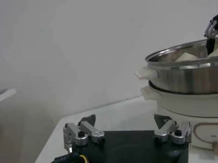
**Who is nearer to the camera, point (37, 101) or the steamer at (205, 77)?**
steamer at (205, 77)

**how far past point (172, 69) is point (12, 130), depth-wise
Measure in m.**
0.458

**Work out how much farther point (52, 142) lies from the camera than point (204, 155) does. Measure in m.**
0.227

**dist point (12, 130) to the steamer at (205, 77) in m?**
0.871

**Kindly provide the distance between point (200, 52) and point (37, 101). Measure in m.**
0.730

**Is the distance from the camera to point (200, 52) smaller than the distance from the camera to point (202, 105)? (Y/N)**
N

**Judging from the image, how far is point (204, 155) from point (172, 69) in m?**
0.209

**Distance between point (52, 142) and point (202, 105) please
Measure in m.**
0.502

